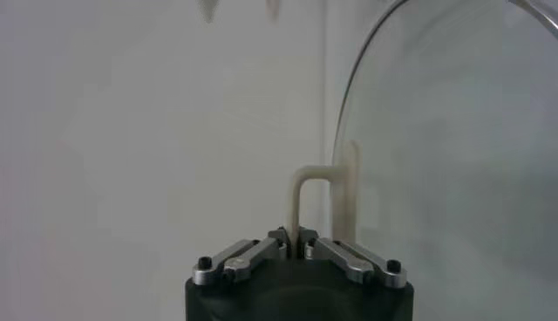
Could you estimate how far the surface at (5, 174) is from the camera (m)?
0.528 m

In the actual world, the surface at (207, 76) is how far from the surface at (166, 140) (m)?
0.142 m

the camera and the surface at (42, 285) more than 1 m apart? Return a boolean.
false

Estimate the camera's range to the surface at (482, 157). [m]
0.200 m

quick q: the surface at (207, 76) under 1 m from the cam? Return a boolean.
true

